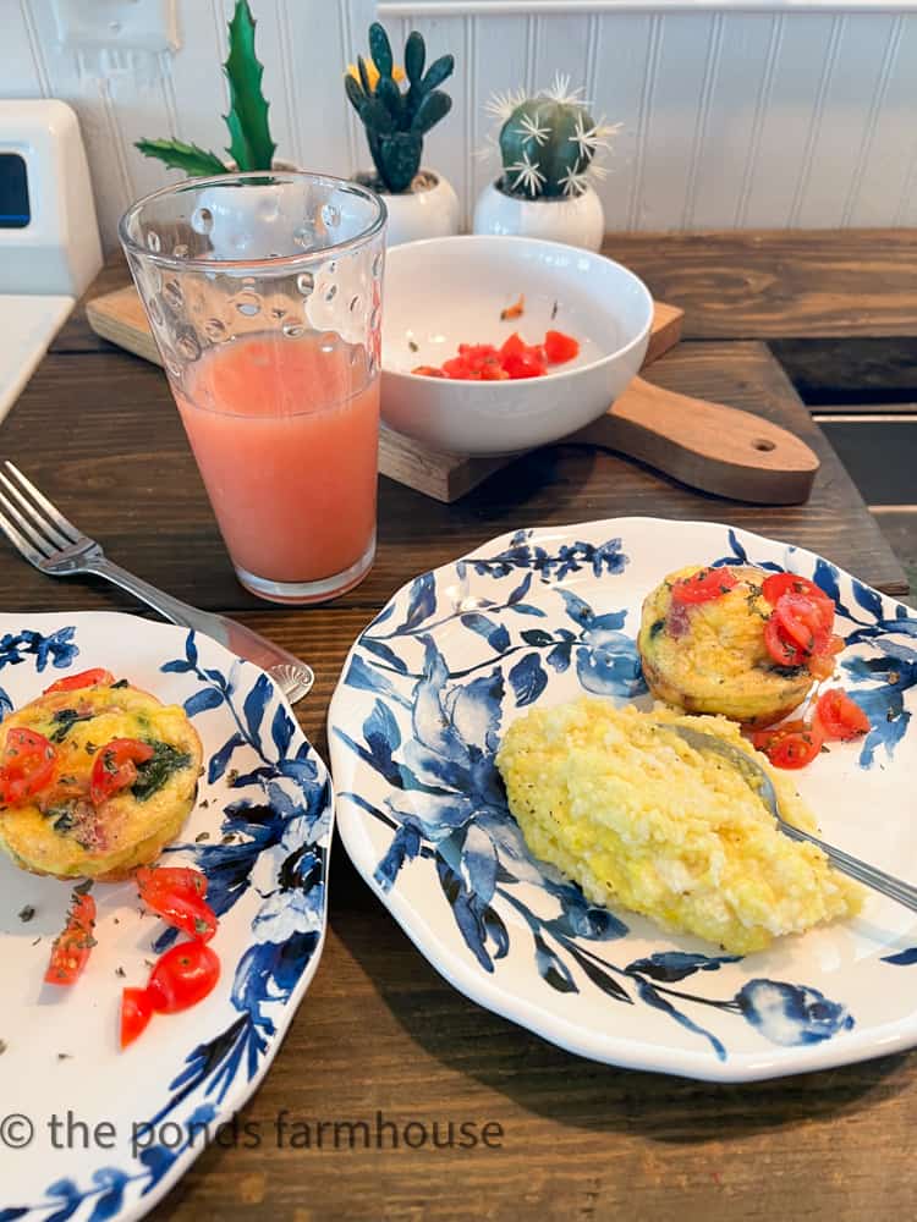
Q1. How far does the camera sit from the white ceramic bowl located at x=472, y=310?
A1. Approximately 59.3 cm

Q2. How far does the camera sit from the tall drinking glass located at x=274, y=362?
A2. Approximately 44.6 cm

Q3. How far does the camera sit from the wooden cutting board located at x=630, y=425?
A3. Approximately 54.4 cm

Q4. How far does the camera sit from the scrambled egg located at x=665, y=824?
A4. Approximately 36.7 cm

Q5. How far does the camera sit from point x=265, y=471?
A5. Approximately 44.8 cm

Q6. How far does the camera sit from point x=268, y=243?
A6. Approximately 48.0 cm

